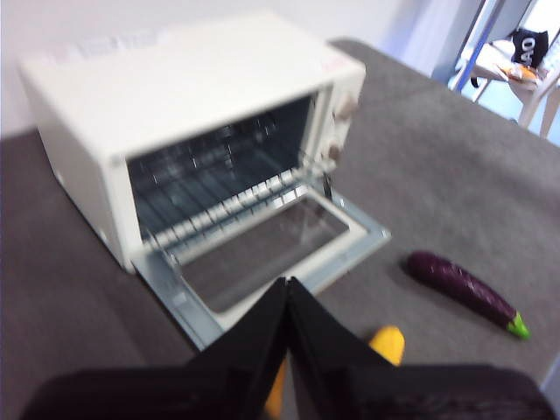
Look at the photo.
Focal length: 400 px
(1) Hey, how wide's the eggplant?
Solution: The physical width of the eggplant comes out to 3.6 cm.
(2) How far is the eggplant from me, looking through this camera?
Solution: In this image, the depth of the eggplant is roughly 52.5 cm.
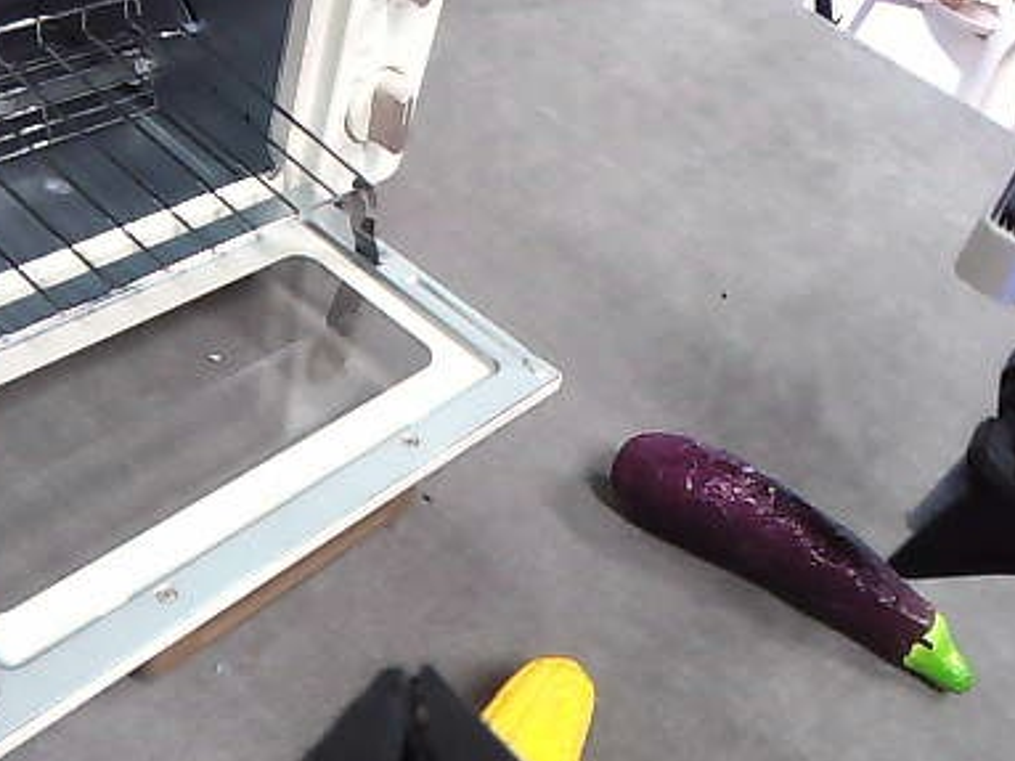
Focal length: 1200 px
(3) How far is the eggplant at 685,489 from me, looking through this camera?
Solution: In this image, the depth of the eggplant at 685,489 is roughly 50.9 cm.
